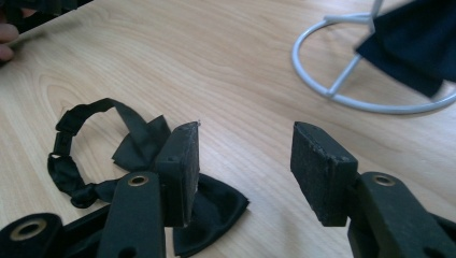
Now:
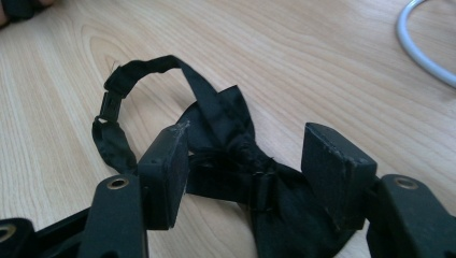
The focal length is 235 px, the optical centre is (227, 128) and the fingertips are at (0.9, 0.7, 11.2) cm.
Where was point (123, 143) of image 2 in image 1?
[74, 172]
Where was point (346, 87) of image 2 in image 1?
[252, 105]
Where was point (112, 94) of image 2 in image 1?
[63, 133]
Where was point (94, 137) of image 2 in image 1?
[49, 170]
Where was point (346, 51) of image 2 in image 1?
[254, 76]
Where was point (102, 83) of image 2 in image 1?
[54, 125]
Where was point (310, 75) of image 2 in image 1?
[225, 99]
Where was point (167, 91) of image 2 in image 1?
[112, 125]
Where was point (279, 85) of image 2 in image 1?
[200, 110]
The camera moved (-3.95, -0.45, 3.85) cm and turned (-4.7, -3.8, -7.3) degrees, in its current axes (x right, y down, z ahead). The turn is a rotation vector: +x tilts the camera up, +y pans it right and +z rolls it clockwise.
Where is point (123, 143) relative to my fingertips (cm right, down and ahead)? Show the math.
Match in image 1: (74, 172)
Lens distortion: small
Without the rotation = (74, 172) rotated by (4.7, 3.8, 7.3) degrees = (94, 133)
Disparity in x = 94 − 123 = -29 px
Pixels from centre = 94 − 227 = -133 px
Depth = (focal length × move right − pixels from centre × move ahead) ÷ disparity = (235 × (-3.95) − (-133) × 3.85) ÷ (-29) = (-928.25 − (-512.05)) ÷ (-29) = -416.2 ÷ (-29) = 14.4 cm
Right of the camera = (x − centre x) × depth ÷ focal length = (123 − 227) × 14.4 ÷ 235 = -6.4 cm
Down from the camera = (y − centre y) × depth ÷ focal length = (143 − 128) × 14.4 ÷ 235 = 0.9 cm
From the fingertips = (right, down, depth) − fingertips = (-6.4, 0.9, 14.4) − (0.9, 0.7, 11.2) = (-7.3, 0.2, 3.2) cm
Between the fingers? no
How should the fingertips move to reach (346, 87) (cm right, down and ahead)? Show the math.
Match in image 1: (252, 105)
Lens distortion: small
Without the rotation = (252, 105) rotated by (4.7, 3.8, 7.3) degrees = (272, 90)
Disparity in x = 272 − 346 = -74 px
Pixels from centre = 272 − 227 = 45 px
Depth = (focal length × move right − pixels from centre × move ahead) ÷ disparity = (235 × (-3.95) − 45 × 3.85) ÷ (-74) = (-928.25 − 173.25) ÷ (-74) = -1101.5 ÷ (-74) = 14.9 cm
Right of the camera = (x − centre x) × depth ÷ focal length = (346 − 227) × 14.9 ÷ 235 = 7.5 cm
Down from the camera = (y − centre y) × depth ÷ focal length = (87 − 128) × 14.9 ÷ 235 = -2.6 cm
From the fingertips = (right, down, depth) − fingertips = (7.5, -2.6, 14.9) − (0.9, 0.7, 11.2) = (6.6, -3.3, 3.7) cm
Between the fingers? no
